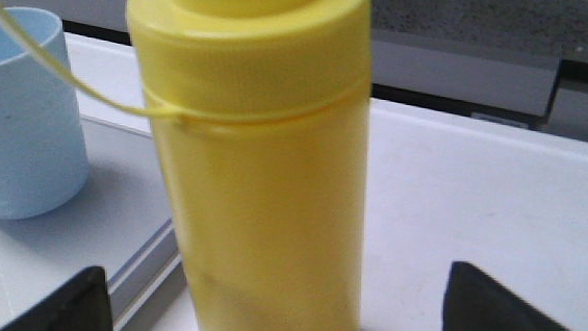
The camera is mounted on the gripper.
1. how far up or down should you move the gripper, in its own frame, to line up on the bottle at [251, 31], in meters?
0.059 up
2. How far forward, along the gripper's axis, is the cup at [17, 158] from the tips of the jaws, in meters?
0.113
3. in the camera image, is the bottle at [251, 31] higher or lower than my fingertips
Higher.
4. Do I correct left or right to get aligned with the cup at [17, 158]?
left
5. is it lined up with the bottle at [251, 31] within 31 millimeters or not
No.
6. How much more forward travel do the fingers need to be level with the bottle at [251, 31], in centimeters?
1.2
